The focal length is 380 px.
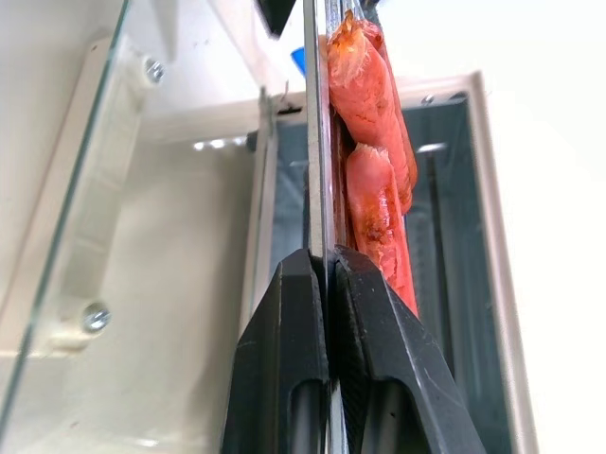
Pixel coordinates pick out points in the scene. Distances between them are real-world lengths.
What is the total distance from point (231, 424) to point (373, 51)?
0.308ft

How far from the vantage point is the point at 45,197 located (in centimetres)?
14.7

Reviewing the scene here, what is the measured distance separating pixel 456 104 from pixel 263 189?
0.152 m

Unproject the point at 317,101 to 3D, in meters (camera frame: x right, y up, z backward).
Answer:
(0.005, 0.034, -0.101)

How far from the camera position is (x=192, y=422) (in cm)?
22.9

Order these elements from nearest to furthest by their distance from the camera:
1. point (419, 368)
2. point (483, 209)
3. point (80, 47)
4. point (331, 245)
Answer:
1. point (419, 368)
2. point (331, 245)
3. point (80, 47)
4. point (483, 209)

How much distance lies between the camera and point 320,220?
3.47 inches

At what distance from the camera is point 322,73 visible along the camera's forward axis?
0.338 feet

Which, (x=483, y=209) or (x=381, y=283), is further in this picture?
(x=483, y=209)

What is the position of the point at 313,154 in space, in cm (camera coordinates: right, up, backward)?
(0.4, 1.8, -9.6)

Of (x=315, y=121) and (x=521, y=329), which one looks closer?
(x=315, y=121)

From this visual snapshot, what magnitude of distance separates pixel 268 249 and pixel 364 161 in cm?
14.9

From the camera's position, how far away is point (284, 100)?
0.288m

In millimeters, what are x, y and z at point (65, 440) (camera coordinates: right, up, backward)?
(-91, -84, -145)

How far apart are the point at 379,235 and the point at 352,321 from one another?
51 millimetres

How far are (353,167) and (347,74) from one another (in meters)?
0.027

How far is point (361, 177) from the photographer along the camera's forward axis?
0.370ft

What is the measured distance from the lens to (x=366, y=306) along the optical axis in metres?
0.067

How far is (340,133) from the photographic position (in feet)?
0.393

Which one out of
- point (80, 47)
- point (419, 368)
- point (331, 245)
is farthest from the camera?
point (80, 47)

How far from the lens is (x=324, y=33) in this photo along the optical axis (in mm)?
111

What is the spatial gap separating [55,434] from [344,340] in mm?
136

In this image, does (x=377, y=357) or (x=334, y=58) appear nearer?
(x=377, y=357)
